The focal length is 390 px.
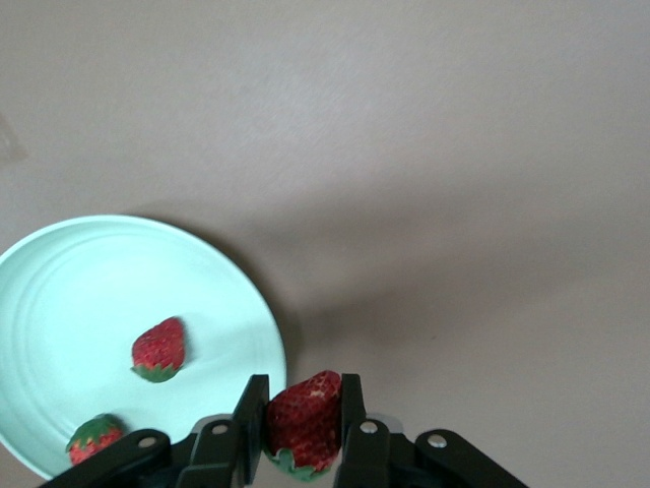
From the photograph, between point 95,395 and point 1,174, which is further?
point 95,395

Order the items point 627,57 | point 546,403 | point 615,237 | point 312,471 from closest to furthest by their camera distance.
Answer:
point 312,471, point 627,57, point 615,237, point 546,403

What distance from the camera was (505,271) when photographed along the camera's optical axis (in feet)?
0.848

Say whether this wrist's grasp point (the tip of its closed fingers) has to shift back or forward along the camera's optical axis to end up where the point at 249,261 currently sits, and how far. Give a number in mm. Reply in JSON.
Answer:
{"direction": "forward", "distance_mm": 92}

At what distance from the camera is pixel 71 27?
0.229 metres

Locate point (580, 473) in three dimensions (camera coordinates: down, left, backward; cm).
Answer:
(16.7, -18.7, -29.0)

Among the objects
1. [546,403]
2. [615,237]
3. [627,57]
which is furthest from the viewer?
[546,403]

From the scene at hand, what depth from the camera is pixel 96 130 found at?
0.788 ft

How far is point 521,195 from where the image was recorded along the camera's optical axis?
0.816 ft

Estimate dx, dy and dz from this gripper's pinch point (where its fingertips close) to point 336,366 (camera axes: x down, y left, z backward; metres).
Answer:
(0.019, -0.016, -0.107)

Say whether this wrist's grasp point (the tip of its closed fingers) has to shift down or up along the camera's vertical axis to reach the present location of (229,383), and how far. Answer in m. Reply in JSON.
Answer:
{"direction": "down", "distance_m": 0.030}

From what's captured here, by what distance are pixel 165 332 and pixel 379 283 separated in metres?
0.141

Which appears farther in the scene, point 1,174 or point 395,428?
point 1,174

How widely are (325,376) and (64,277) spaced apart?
19.9cm

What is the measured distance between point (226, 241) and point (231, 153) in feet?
0.183

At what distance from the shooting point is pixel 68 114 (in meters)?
0.238

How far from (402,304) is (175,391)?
16.7 centimetres

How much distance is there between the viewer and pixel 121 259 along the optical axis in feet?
0.819

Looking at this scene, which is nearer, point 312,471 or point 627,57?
point 312,471

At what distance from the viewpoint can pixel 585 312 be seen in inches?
10.40

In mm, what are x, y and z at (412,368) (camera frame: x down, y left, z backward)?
(83, -59, -272)

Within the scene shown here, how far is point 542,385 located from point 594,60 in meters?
0.213

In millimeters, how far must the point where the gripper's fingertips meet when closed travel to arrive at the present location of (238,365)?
112

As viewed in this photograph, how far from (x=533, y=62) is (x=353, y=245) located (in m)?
0.154

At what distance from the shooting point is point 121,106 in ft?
0.779

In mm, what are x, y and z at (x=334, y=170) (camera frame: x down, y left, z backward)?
(-49, -4, -245)

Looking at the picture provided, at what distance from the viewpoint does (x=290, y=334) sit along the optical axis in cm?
26.7
